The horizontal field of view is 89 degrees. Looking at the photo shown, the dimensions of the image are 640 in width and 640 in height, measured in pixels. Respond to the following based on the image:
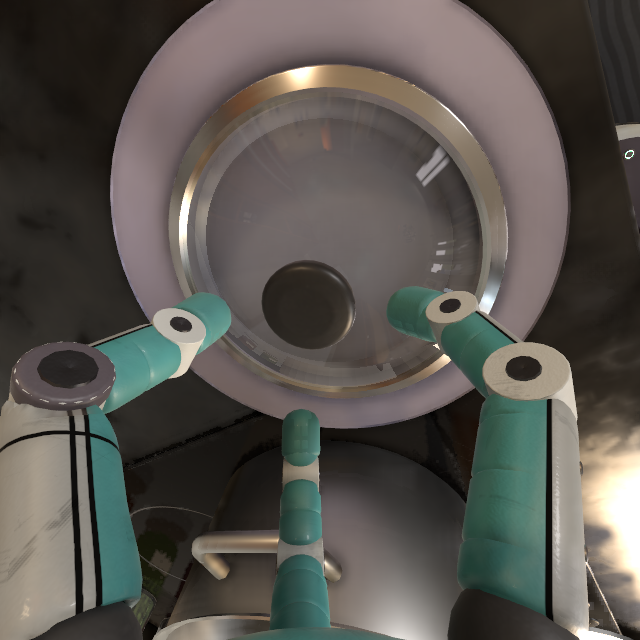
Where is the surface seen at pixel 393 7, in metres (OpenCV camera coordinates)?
(0.028, -0.119, 0.124)

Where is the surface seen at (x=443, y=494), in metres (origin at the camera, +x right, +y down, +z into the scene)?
(0.093, 0.131, 0.244)

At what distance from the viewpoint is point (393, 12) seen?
0.125m

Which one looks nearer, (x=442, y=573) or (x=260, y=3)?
(x=260, y=3)

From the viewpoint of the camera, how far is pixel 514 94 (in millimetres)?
131

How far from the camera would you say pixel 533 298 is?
0.558ft

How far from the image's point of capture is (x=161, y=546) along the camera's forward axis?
1.315ft

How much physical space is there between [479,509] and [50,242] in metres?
0.279

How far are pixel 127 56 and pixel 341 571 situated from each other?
0.936 ft

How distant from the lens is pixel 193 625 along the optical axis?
26.4 cm

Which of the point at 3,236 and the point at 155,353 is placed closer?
the point at 155,353

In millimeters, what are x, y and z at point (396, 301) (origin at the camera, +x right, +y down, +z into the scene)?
(24, -6, 102)

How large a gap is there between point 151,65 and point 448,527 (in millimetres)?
312

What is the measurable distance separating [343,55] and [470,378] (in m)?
0.139

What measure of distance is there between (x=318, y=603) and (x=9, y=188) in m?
0.278

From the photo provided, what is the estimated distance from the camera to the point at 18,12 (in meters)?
0.159

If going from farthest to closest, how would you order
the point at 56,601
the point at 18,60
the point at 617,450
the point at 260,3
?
the point at 617,450
the point at 18,60
the point at 260,3
the point at 56,601

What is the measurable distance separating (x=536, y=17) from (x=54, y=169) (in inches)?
10.12

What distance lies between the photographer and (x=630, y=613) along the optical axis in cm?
33.2

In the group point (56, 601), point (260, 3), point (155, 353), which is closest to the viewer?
point (56, 601)

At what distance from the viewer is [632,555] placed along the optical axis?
0.944 ft

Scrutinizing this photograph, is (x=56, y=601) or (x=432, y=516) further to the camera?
(x=432, y=516)

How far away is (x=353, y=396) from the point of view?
21.4 centimetres
